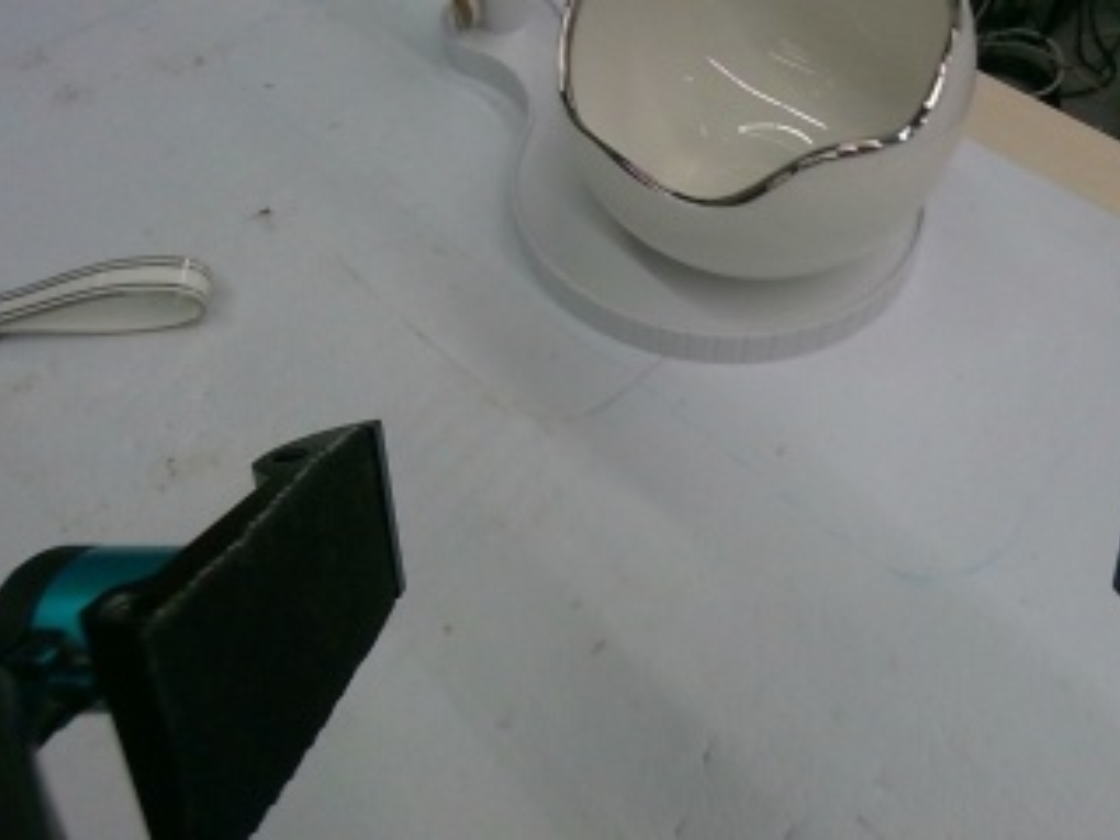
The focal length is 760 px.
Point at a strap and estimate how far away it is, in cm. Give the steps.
Location: (85, 295)
Endpoints: (70, 272), (75, 335)
Apparent size = sqrt((75 - 70)^2 + (335 - 272)^2) = 63 px
Physical size: about 2.2 cm
Distance = focal length * physical size / apparent size = 760 * 2.2 / 63 = 26.5 cm
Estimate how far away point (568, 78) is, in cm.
24.3
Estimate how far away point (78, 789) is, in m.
0.194
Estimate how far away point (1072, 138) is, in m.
0.385
